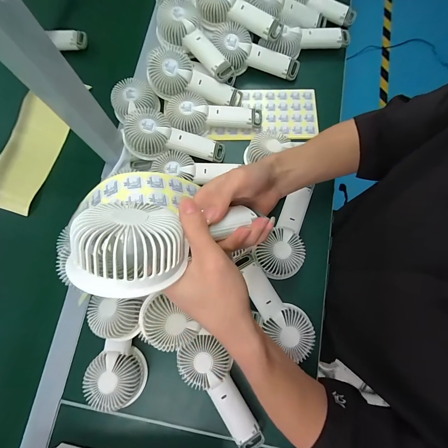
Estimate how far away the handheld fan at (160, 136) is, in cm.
44.7
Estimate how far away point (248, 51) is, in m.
0.476
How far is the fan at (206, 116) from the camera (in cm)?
46.8
